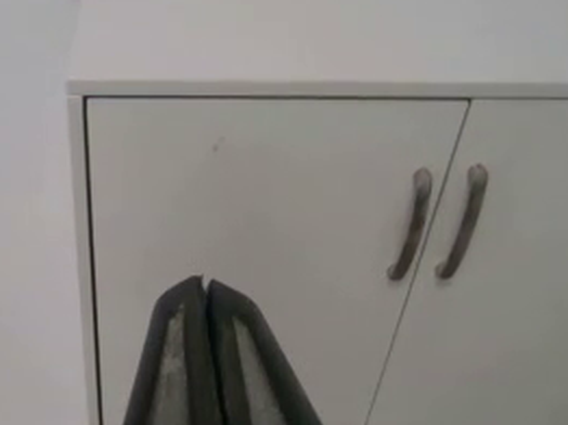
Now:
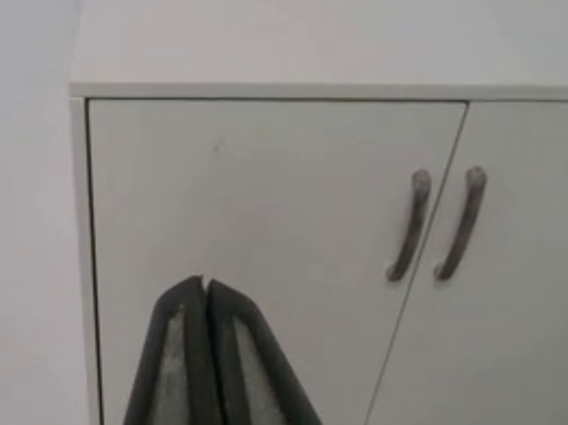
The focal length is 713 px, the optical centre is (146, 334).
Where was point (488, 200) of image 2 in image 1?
[490, 199]
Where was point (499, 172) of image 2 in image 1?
[501, 170]
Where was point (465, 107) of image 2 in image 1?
[467, 105]
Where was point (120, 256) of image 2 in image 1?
[118, 256]
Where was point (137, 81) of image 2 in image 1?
[135, 79]
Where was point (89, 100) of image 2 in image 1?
[88, 99]
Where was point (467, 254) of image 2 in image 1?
[468, 253]
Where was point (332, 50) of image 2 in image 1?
[332, 48]
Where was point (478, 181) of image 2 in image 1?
[479, 179]
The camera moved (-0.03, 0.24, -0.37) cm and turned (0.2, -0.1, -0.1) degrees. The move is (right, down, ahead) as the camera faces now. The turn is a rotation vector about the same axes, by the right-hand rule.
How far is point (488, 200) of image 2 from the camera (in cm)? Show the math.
Same point in image 1: (490, 199)
Lens distortion: small
Corrected for the turn = (490, 199) rotated by (-0.2, 0.1, 0.1) degrees = (492, 202)
Disparity in x = 492 - 488 = 4 px, too small to triangulate
Depth ≈ 45.5 cm
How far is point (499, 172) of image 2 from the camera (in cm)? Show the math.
Same point in image 1: (501, 170)
Lens distortion: small
Corrected for the turn = (501, 170) rotated by (-0.2, 0.1, 0.1) degrees = (503, 173)
Disparity in x = 503 - 499 = 4 px, too small to triangulate
Depth ≈ 44.1 cm
